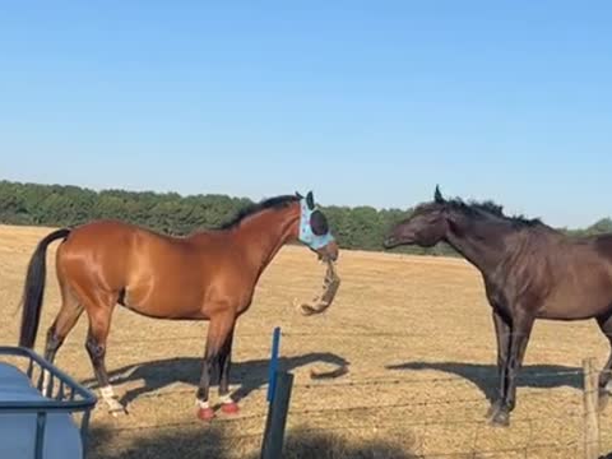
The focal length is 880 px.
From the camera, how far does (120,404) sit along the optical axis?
8.50 meters

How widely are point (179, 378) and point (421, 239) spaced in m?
3.31

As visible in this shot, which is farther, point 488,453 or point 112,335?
point 112,335

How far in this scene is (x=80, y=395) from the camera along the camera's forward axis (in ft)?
9.61

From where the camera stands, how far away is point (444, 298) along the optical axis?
91.5 ft

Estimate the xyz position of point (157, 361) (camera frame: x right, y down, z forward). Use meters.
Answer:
(-1.94, 1.72, 11.55)

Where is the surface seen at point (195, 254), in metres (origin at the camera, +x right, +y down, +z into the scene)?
(-1.10, 0.25, 8.80)

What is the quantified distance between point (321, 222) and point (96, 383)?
3.03 meters

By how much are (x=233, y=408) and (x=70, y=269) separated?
207 centimetres

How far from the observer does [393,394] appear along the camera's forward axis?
984cm

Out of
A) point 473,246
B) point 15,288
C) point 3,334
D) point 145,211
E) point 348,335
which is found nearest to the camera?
point 473,246

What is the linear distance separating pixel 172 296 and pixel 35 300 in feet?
4.30

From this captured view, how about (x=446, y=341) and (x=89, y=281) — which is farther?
(x=446, y=341)

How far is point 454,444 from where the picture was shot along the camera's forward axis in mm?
8031

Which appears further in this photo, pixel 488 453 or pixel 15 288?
pixel 15 288

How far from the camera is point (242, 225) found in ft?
30.4

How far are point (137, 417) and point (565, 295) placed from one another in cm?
470

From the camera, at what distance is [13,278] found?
23.8 meters

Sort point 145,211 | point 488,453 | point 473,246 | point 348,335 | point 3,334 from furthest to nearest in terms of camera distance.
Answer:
point 145,211
point 348,335
point 3,334
point 473,246
point 488,453

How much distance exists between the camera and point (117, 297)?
857cm

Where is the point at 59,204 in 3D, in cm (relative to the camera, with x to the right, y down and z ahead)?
(-1737, -175, 6243)

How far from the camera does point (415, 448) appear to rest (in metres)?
7.76

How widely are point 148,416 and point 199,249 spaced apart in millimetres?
1702
